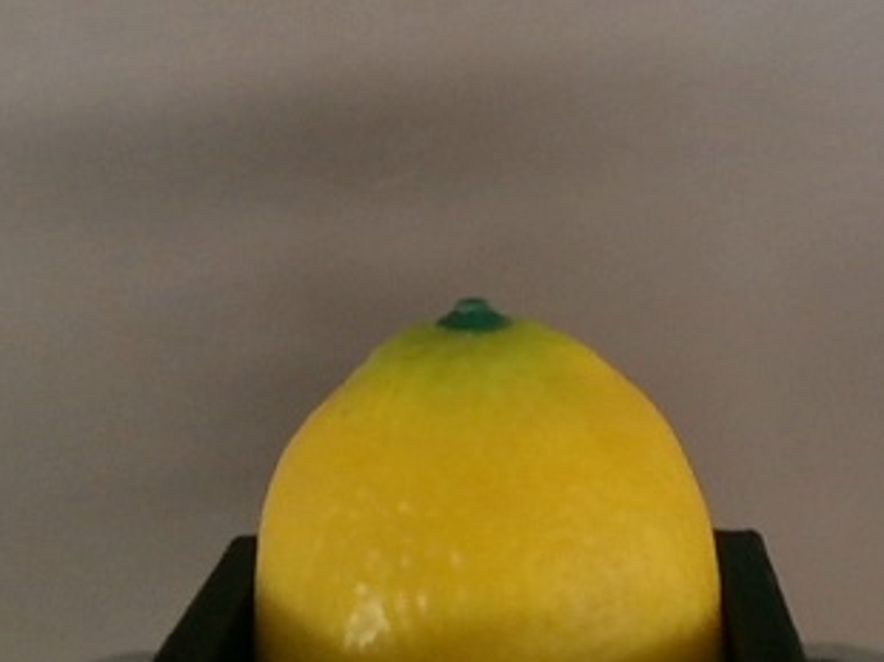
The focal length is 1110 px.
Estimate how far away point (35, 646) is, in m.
0.32
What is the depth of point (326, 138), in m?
0.28
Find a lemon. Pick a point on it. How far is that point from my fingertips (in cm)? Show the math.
Where the fingertips would meet: pixel (496, 580), depth ≈ 16.4 cm
Lemon: pixel (489, 580), depth ≈ 11.9 cm
Ahead = object depth - fingertip depth = 11.9 - 16.4 = -4.5 cm
Right of the fingertips ≈ 0.2 cm
Down from the fingertips ≈ -1.6 cm
Distance = √(ahead² + right² + down²) = √((-4.5)² + 0.2² + (-1.6)²) = 4.8 cm
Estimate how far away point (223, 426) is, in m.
0.30
